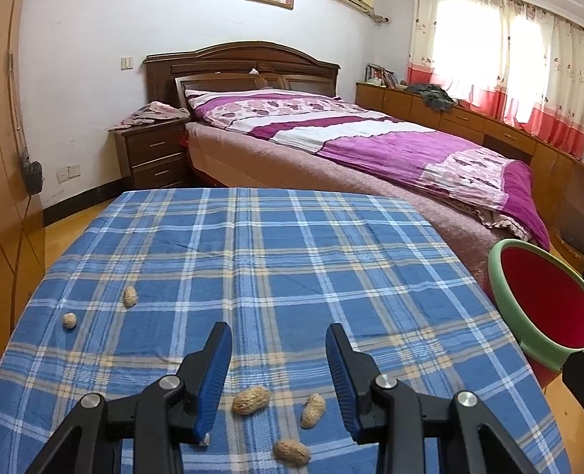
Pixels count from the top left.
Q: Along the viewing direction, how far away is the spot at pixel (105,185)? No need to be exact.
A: The photo places the spot at pixel (105,185) at a depth of 5 ft.
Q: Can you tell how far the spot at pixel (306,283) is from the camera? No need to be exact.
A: The spot at pixel (306,283) is at a depth of 1 ft.
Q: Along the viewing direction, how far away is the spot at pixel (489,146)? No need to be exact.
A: Relative to the camera, the spot at pixel (489,146) sits at a depth of 8 ft.
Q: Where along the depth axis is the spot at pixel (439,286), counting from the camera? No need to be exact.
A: The spot at pixel (439,286) lies at roughly 1 ft from the camera.
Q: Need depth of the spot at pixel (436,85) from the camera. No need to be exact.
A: Measured from the camera, the spot at pixel (436,85) is 9 ft away.
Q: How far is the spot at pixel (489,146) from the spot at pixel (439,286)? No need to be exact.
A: Taking depth into account, the spot at pixel (489,146) and the spot at pixel (439,286) are 10 ft apart.
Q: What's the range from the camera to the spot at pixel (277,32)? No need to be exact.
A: The camera is separated from the spot at pixel (277,32) by 7 ft.
